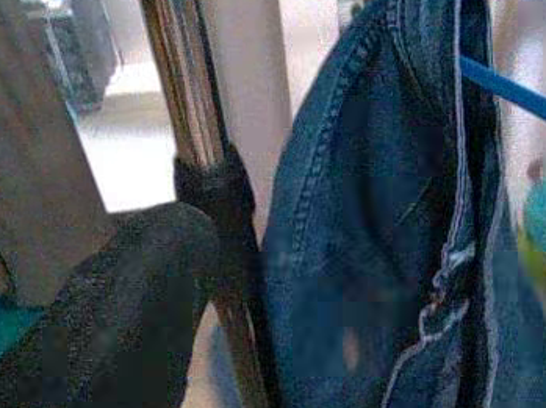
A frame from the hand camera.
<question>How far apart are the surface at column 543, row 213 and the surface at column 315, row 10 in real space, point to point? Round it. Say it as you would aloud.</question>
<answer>Forty-one centimetres.</answer>
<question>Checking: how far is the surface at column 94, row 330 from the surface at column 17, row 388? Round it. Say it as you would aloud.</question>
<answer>One centimetre.</answer>
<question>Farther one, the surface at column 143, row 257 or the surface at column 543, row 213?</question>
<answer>The surface at column 543, row 213.</answer>
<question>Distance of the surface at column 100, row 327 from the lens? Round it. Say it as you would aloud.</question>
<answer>Seven centimetres.</answer>
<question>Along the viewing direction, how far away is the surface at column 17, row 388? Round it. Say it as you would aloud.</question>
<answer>Six centimetres.</answer>
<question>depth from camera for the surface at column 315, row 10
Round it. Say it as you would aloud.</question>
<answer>Sixty-seven centimetres.</answer>
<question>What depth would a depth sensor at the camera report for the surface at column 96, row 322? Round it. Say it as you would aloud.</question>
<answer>Seven centimetres.</answer>
